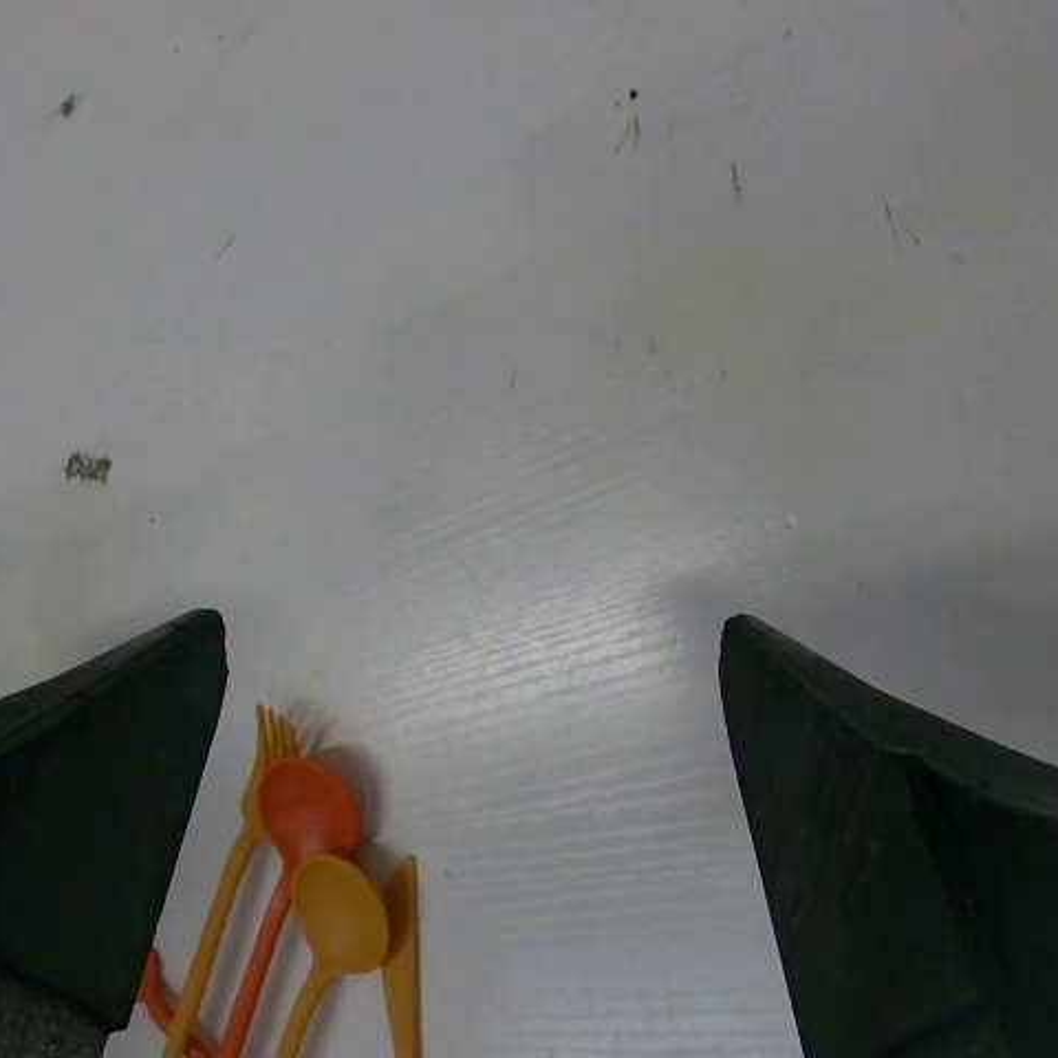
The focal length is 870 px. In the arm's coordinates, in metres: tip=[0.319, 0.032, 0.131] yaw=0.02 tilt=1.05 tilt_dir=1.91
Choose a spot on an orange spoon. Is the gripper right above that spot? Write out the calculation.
Orange spoon: at (309, 810)
Going straight down, the gripper lands at: (676, 624)
Gap right in the image ≈ -0.123 m
Gap up in the image ≈ -0.063 m
Image right, in the arm's axes = (cos(yaw), sin(yaw)) = (cos(0.02), sin(0.02)) = (1.000, 0.020)
Image up, in the arm's axes = (-sin(yaw), cos(yaw)) = (-0.020, 1.000)
Move = gap right × image right + gap up × image up = -0.123 × (1.000, 0.020) + (-0.063) × (-0.020, 1.000) = (-0.122, -0.065) m
Goal = tip + move = (0.319, 0.032) + (-0.122, -0.065) = (0.197, -0.033) m
Length of the move = √((-0.122)² + (-0.065)²) = 0.138 m
Lined up (within 0.02 m)? 0.138 ≥ 0.02, so no
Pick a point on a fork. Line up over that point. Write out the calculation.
Fork: at (278, 743)
Going straight down, the gripper lands at: (676, 624)
Gap right in the image ≈ -0.144 m
Gap up in the image ≈ -0.043 m
Image right, in the arm's axes = (cos(yaw), sin(yaw)) = (cos(0.02), sin(0.02)) = (1.000, 0.020)
Image up, in the arm's axes = (-sin(yaw), cos(yaw)) = (-0.020, 1.000)
Move = gap right × image right + gap up × image up = -0.144 × (1.000, 0.020) + (-0.043) × (-0.020, 1.000) = (-0.143, -0.046) m
Goal = tip + move = (0.319, 0.032) + (-0.143, -0.046) = (0.176, -0.014) m
Length of the move = √((-0.143)² + (-0.046)²) = 0.150 m
Lined up before the move (within 0.02 m)? 0.150 ≥ 0.02, so no
